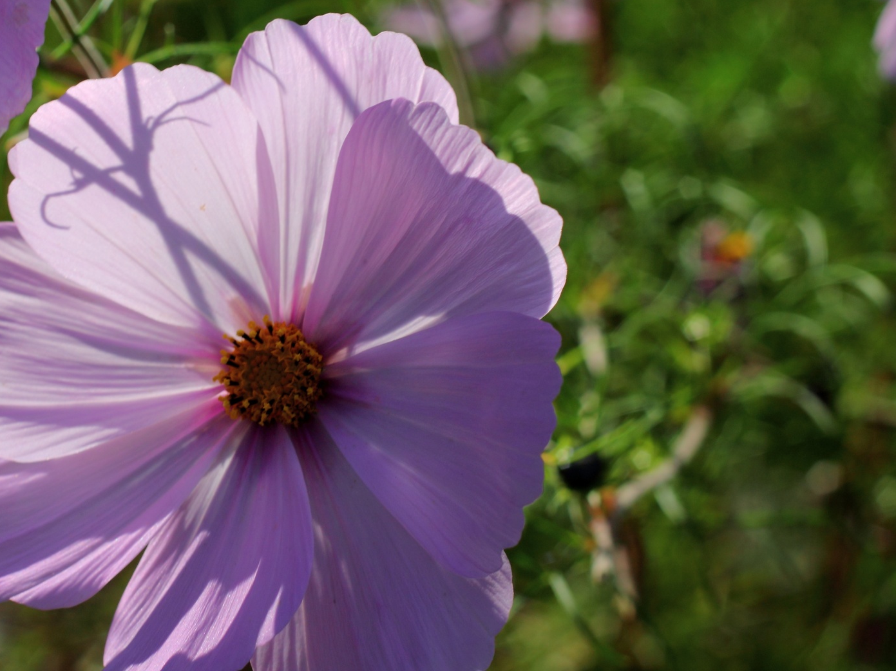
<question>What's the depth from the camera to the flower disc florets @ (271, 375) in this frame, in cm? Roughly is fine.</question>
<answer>Roughly 17cm.</answer>
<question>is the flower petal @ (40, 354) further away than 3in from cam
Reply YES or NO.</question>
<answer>YES</answer>
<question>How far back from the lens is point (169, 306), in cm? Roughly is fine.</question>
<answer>It's roughly 17cm from the lens.</answer>
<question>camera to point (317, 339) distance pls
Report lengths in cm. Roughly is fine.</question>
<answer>It's about 18cm away.</answer>
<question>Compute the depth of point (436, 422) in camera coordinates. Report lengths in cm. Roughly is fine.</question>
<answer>It's about 16cm away.</answer>
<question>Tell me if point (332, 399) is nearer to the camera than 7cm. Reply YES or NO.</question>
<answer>NO</answer>
